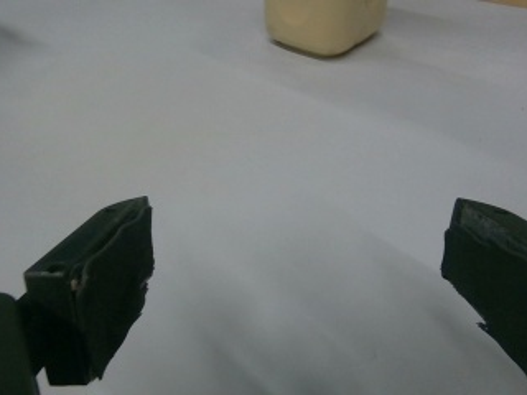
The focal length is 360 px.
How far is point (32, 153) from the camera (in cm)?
23.0
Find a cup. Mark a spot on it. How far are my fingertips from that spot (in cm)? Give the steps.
Where the fingertips would meet: pixel (289, 218), depth ≈ 11.2 cm
Cup: pixel (323, 22), depth ≈ 26.0 cm
Ahead = object depth − fingertip depth = 26.0 − 11.2 = 14.8 cm
Right of the fingertips ≈ 3.7 cm
Down from the fingertips ≈ -13.4 cm
Total distance = √(ahead² + right² + down²) = √(14.8² + 3.7² + (-13.4)²) = 20.3 cm
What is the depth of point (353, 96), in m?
0.246
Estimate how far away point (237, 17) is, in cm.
36.4
